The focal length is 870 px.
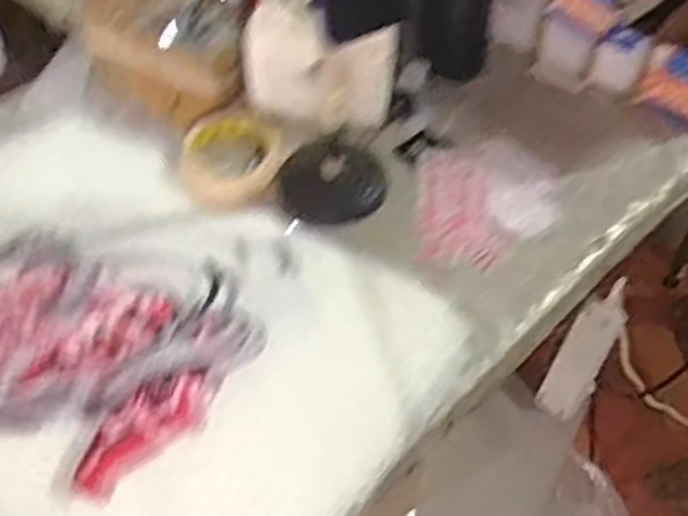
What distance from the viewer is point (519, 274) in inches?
32.20

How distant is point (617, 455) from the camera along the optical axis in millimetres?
1491

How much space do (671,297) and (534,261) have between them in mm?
1136

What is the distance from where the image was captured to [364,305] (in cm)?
76.8

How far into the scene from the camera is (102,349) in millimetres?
758

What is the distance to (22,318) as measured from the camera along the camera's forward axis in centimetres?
77.4

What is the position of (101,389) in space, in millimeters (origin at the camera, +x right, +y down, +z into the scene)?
(-201, 109, 717)

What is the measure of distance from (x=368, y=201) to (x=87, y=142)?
1.028 ft

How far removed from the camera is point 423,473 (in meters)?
1.158

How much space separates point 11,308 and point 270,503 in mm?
310

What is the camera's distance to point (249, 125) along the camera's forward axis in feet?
3.041

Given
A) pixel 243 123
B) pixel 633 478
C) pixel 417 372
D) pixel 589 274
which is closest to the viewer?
pixel 417 372

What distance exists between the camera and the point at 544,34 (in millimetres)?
986

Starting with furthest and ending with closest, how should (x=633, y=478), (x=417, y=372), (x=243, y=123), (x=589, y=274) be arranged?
(x=633, y=478) > (x=243, y=123) > (x=589, y=274) > (x=417, y=372)

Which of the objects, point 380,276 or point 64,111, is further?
point 64,111

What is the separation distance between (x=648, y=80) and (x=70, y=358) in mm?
674

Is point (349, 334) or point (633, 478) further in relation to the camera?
point (633, 478)

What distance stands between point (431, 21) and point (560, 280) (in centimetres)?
33.1

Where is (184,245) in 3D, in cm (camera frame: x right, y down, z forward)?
(-15.5, -1.2, 83.8)

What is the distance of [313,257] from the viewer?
814 millimetres

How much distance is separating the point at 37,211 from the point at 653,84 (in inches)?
26.48

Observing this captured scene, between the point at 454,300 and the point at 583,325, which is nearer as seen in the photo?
the point at 454,300

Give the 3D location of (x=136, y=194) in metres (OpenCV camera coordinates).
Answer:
(-0.213, -0.065, 0.888)
